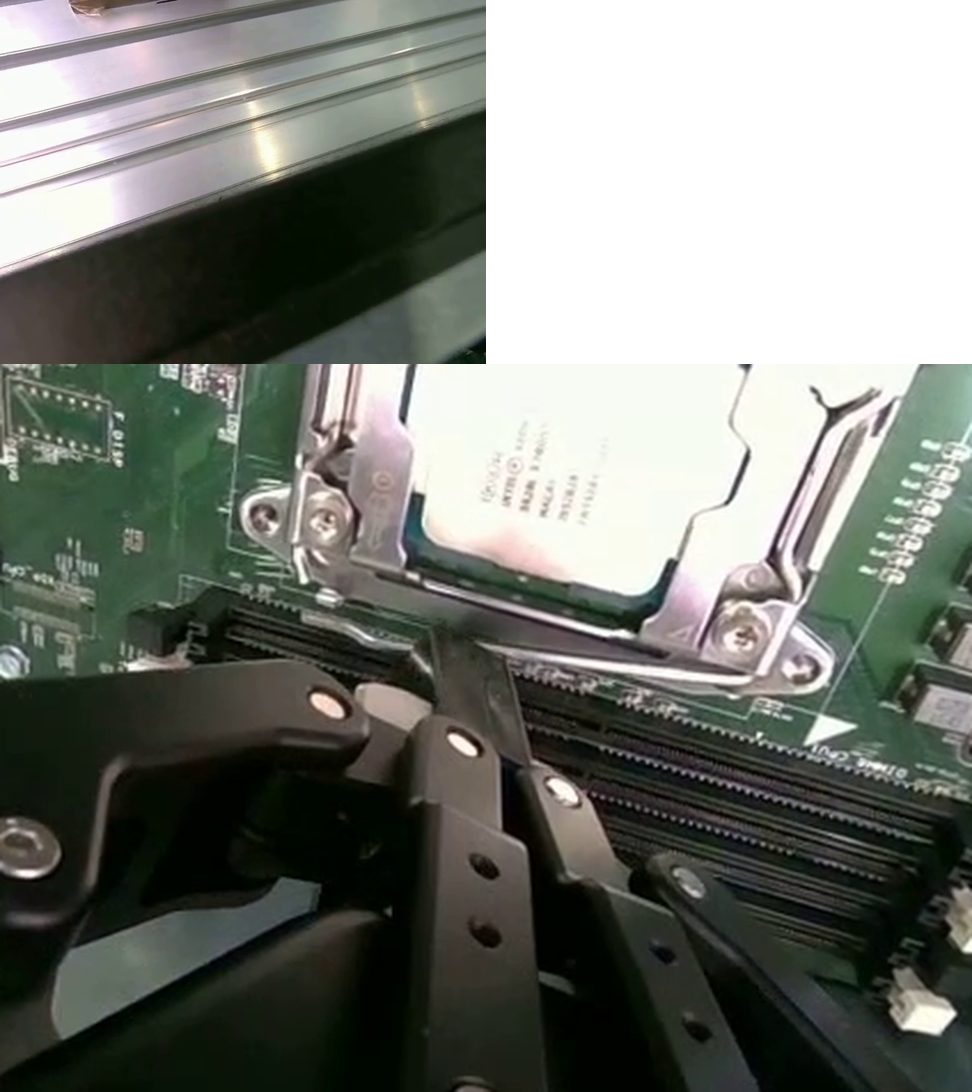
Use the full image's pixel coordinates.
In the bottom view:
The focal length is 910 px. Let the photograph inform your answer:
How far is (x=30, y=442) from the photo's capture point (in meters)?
0.158

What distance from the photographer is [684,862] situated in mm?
128

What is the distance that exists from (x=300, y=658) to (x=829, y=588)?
0.299ft

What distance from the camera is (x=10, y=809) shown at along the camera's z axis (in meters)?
0.072

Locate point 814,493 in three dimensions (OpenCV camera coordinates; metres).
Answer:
(0.047, -0.034, 0.138)

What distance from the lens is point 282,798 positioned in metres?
0.106

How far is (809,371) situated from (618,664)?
53mm

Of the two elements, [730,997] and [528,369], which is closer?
[730,997]

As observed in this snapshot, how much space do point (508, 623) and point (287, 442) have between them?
48 mm

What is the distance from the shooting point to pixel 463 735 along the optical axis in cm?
12.3

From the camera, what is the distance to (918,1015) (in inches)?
6.54

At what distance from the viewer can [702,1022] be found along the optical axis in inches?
3.51

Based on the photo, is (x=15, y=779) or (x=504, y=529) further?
(x=504, y=529)

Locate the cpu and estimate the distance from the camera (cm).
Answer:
[585,415], 13.4 cm

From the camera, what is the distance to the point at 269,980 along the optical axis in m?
0.077

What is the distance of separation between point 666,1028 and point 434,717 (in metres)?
0.053

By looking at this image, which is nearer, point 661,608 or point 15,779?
point 15,779

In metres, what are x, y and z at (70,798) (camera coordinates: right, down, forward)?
(-0.037, 0.006, 0.077)
